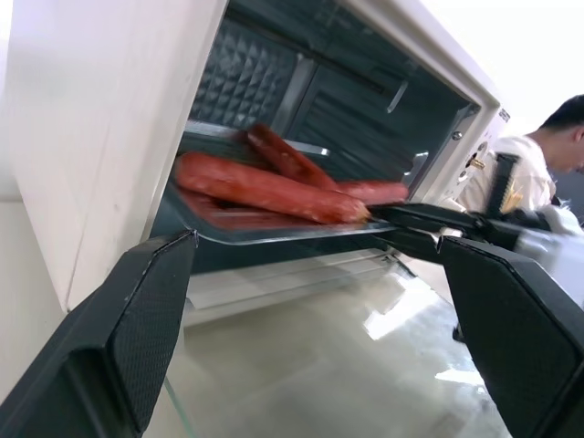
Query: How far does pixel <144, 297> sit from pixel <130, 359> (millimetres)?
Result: My estimate is 12 millimetres.
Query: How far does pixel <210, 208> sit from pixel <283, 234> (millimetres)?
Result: My estimate is 39 millimetres.
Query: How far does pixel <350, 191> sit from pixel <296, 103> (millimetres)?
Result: My estimate is 242 millimetres.
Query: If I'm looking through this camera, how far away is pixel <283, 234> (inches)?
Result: Its depth is about 7.1 inches.
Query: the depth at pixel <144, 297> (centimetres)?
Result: 6.9 centimetres.
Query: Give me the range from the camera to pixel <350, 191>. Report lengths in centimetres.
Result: 24.9 centimetres or so.
